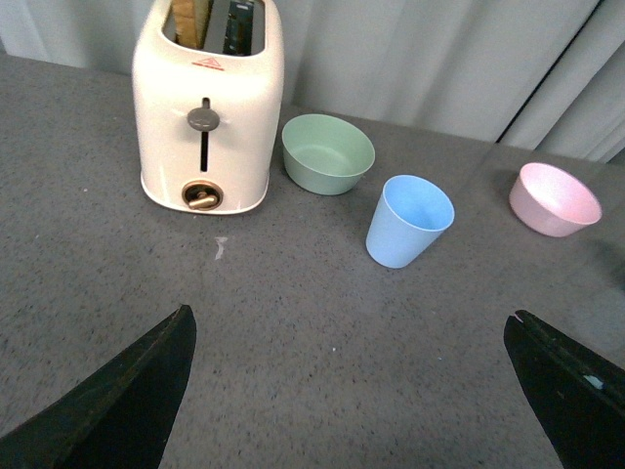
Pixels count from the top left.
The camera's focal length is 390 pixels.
Query: Report the distance the toaster near column 207, row 102 lies ahead of the fingertips along the gripper's heading.
A: 79.0 inches B: 19.5 inches C: 39.2 inches D: 9.7 inches
Result: D
Query: Shift needed to aim at the toaster near column 207, row 102, excluding any forward motion?
A: 3.6 inches to the right, 0.4 inches up B: 3.6 inches to the left, 0.4 inches up
Result: B
